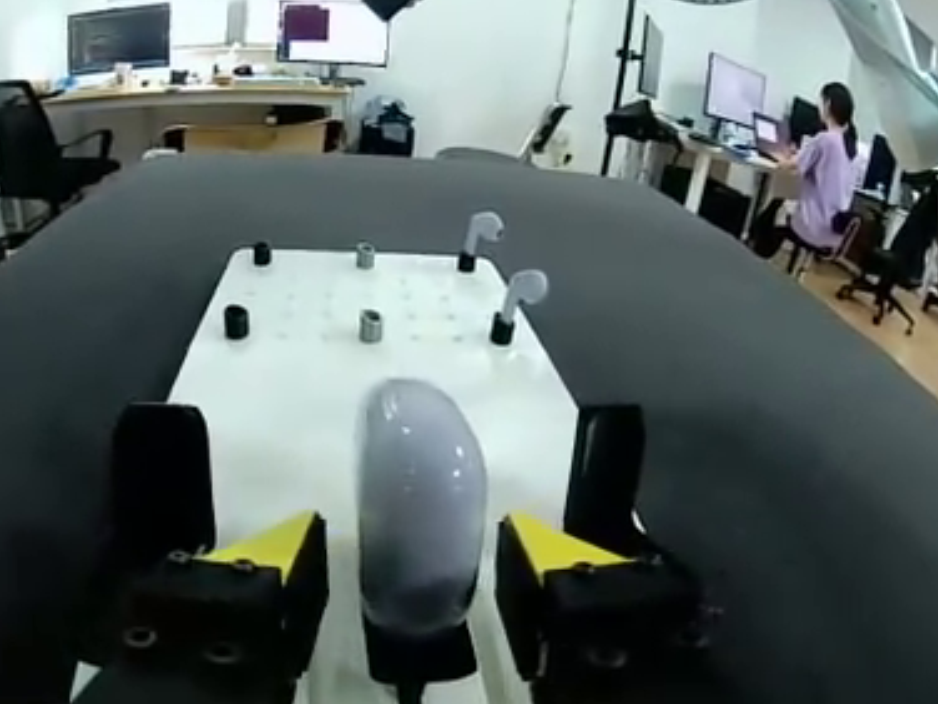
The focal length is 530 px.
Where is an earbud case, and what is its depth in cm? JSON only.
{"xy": [417, 473], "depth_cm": 8.9}
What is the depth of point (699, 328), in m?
0.293
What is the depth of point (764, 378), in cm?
24.7
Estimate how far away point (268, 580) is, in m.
0.075
